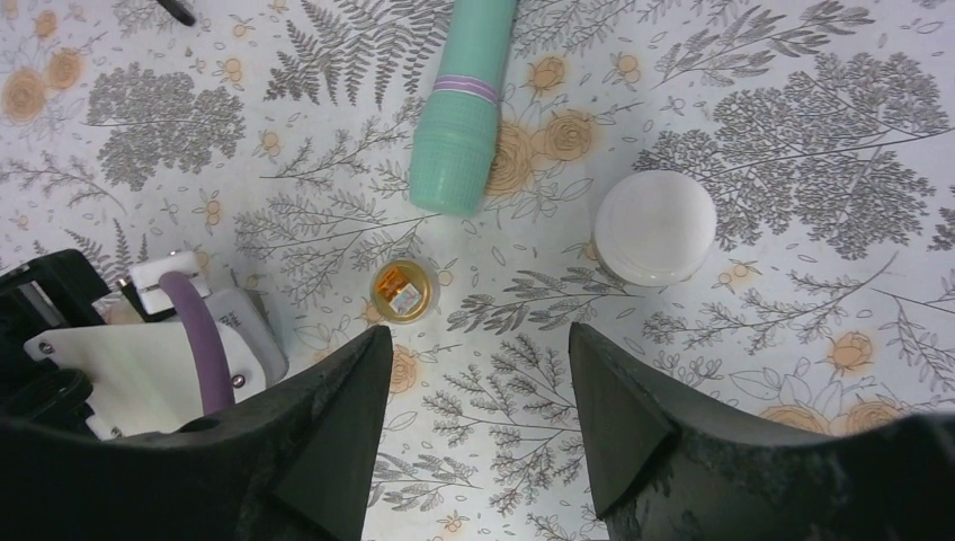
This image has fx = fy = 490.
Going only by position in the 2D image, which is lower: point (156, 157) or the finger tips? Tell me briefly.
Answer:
In the 2D image, the finger tips appear lower than point (156, 157).
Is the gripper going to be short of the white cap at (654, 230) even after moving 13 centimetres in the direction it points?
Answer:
no
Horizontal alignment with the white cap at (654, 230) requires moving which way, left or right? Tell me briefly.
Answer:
Right, I think.
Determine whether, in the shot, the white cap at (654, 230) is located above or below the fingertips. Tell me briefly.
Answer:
In the shot, the white cap at (654, 230) is above the fingertips.
